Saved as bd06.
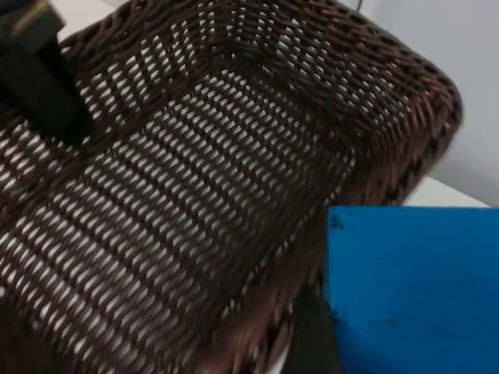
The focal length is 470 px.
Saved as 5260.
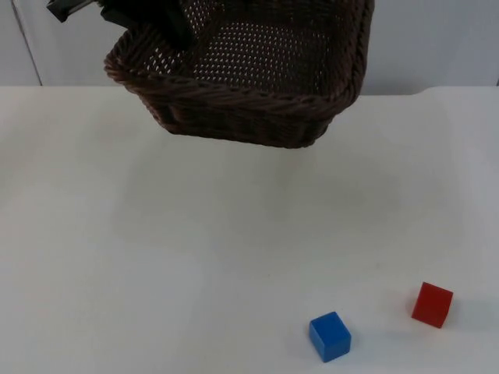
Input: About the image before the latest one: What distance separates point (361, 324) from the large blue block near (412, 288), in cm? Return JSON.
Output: {"answer_cm": 1.3}
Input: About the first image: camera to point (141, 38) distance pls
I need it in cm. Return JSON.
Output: {"answer_cm": 40.3}
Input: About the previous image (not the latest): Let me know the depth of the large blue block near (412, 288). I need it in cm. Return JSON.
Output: {"answer_cm": 9.8}
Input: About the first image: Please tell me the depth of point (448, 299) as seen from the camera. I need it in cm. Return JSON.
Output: {"answer_cm": 9.6}
